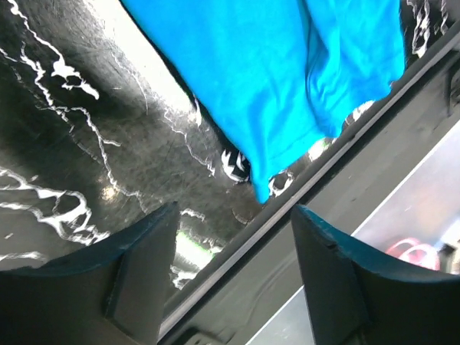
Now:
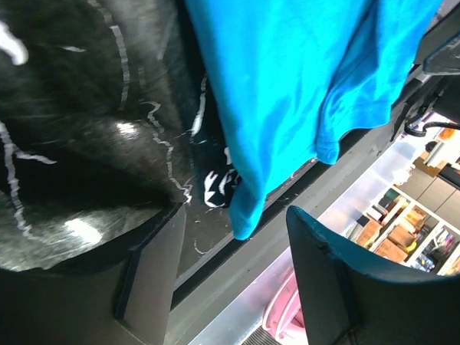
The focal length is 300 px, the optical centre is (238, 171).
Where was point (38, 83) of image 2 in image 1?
[105, 105]
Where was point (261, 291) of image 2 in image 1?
hidden
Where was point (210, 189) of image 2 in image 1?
[229, 165]
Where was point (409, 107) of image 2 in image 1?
[451, 77]
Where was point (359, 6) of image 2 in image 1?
[299, 16]
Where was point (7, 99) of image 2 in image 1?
[94, 114]
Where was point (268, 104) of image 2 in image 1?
[247, 97]
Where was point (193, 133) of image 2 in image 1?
[198, 124]
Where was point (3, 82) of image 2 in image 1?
[91, 107]
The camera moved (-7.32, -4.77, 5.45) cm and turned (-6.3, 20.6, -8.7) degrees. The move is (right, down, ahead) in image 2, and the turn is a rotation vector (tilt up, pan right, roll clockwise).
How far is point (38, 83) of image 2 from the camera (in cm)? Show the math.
Same point in image 1: (105, 105)
Lens distortion: small
With the camera's turn undone = (105, 105) rotated by (6.3, -20.6, 8.7) degrees = (-46, 9)
Parallax in x = -46 − 38 = -84 px
Pixels from centre = -46 − 238 = -284 px
Depth = (focal length × move right − pixels from centre × move ahead) ÷ parallax = (300 × (-7.32) − (-284) × 5.45) ÷ (-84) = (-2196 − (-1547.8)) ÷ (-84) = -648.2 ÷ (-84) = 7.7 cm
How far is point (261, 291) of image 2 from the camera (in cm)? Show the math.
Same point in image 1: hidden, so can't triangulate
Depth by eye ≈ 43.6 cm
